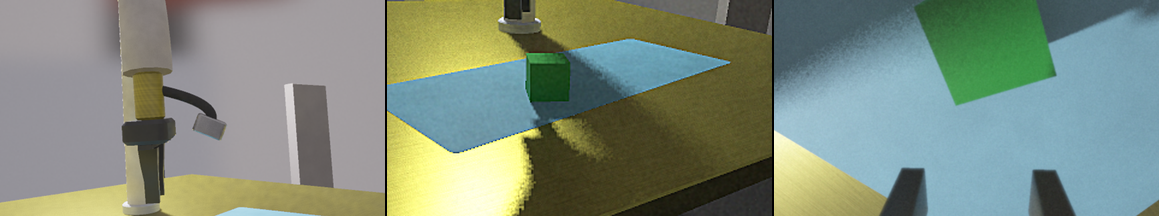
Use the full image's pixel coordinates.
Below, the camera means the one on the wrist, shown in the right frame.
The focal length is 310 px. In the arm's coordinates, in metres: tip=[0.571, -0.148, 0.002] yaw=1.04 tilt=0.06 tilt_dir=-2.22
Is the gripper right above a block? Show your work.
Block: pixel (987, 35)
Where the gripper would land: (988, 80)
Gap right in the image ≈ 0.000 m
Gap up in the image ≈ 0.040 m
Image right, in the arm's axes = (cos(yaw), sin(yaw)) = (cos(1.04), sin(1.04)) = (0.506, 0.862)
Image up, in the arm's axes = (-sin(yaw), cos(yaw)) = (-0.862, 0.506)
Move = gap right · image right + gap up · image up = 0.000 · (0.506, 0.862) + 0.040 · (-0.862, 0.506) = (-0.034, 0.020) m
Target = tip + move = (0.571, -0.148) + (-0.034, 0.020) = (0.537, -0.128) m
Distance to move = √((-0.034)² + 0.020²) = 0.039 m
Lined up (within 0.02 m)? 0.039 ≥ 0.02, so no
